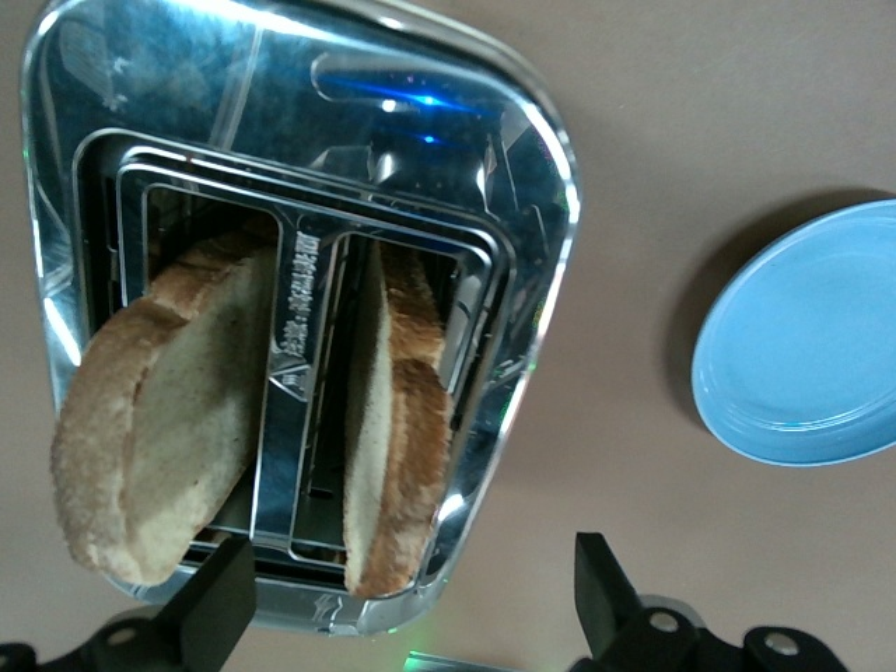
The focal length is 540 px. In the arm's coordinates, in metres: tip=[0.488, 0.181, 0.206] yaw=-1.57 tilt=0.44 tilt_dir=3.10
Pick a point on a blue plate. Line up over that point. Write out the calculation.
Blue plate: pixel (794, 357)
Where the gripper would land: (418, 547)
Offset right in the picture ~ 0.242 m
Offset up in the picture ~ -0.065 m, after correcting for the viewing angle (in raw pixels, the point is above the landing spot)
Picture right, in the arm's axes = (cos(yaw), sin(yaw)) = (cos(-1.57), sin(-1.57)) = (0.001, -1.000)
Picture up, in the arm's axes = (-sin(yaw), cos(yaw)) = (1.000, 0.001)
Move = offset right * picture right + offset up * picture up = 0.242 * (0.001, -1.000) + (-0.065) * (1.000, 0.001) = (-0.065, -0.242) m
New position = tip + move = (0.488, 0.181) + (-0.065, -0.242) = (0.423, -0.061) m
Length of the move = sqrt((-0.065)**2 + (-0.242)**2) = 0.251 m
Lined up before moving (within 0.02 m)? 0.251 >= 0.02, so no
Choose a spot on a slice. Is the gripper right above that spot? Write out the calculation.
Slice: pixel (157, 430)
Where the gripper would land: (418, 547)
Offset right in the picture ~ -0.072 m
Offset up in the picture ~ 0.040 m
Picture right, in the arm's axes = (cos(yaw), sin(yaw)) = (cos(-1.57), sin(-1.57)) = (0.001, -1.000)
Picture up, in the arm's axes = (-sin(yaw), cos(yaw)) = (1.000, 0.001)
Move = offset right * picture right + offset up * picture up = -0.072 * (0.001, -1.000) + 0.040 * (1.000, 0.001) = (0.040, 0.072) m
New position = tip + move = (0.488, 0.181) + (0.040, 0.072) = (0.528, 0.253) m
Length of the move = sqrt(0.040**2 + 0.072**2) = 0.082 m
Lined up (within 0.02 m)? 0.082 >= 0.02, so no
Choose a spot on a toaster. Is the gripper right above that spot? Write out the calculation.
Toaster: pixel (350, 122)
Where the gripper would land: (418, 547)
Offset right in the picture ~ -0.012 m
Offset up in the picture ~ 0.116 m
Picture right, in the arm's axes = (cos(yaw), sin(yaw)) = (cos(-1.57), sin(-1.57)) = (0.001, -1.000)
Picture up, in the arm's axes = (-sin(yaw), cos(yaw)) = (1.000, 0.001)
Move = offset right * picture right + offset up * picture up = -0.012 * (0.001, -1.000) + 0.116 * (1.000, 0.001) = (0.116, 0.012) m
New position = tip + move = (0.488, 0.181) + (0.116, 0.012) = (0.604, 0.193) m
Length of the move = sqrt(0.116**2 + 0.012**2) = 0.117 m
Lined up (within 0.02 m)? 0.117 >= 0.02, so no
